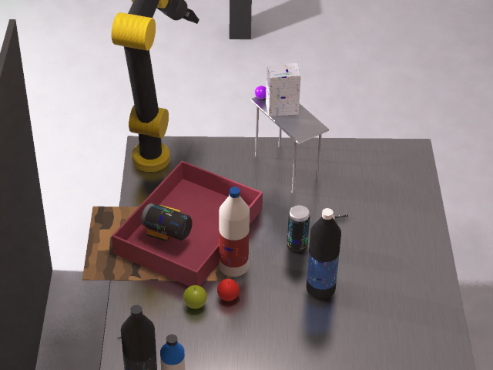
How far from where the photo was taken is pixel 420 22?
5573 mm

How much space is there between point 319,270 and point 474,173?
5.696 ft

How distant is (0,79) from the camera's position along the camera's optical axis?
3290 millimetres

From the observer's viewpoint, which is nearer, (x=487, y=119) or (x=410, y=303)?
(x=410, y=303)

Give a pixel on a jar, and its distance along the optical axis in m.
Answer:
[298,228], 3.342 m

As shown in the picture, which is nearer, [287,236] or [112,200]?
[287,236]

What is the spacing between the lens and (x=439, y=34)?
5.501 metres

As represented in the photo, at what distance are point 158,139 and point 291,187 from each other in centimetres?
46.3

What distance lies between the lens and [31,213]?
12.568ft

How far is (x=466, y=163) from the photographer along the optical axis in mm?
4783

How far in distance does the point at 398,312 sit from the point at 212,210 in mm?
689

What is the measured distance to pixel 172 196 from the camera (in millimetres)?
3590

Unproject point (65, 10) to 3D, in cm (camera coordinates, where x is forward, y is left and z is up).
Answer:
(560.5, 91.4, 87.9)

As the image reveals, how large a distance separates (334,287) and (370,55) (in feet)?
7.555

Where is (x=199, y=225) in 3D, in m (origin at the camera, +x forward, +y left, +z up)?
(3.492, 0.146, -0.127)

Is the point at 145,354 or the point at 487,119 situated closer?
the point at 145,354

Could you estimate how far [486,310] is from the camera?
416.6 centimetres

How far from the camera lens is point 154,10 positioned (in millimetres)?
3454
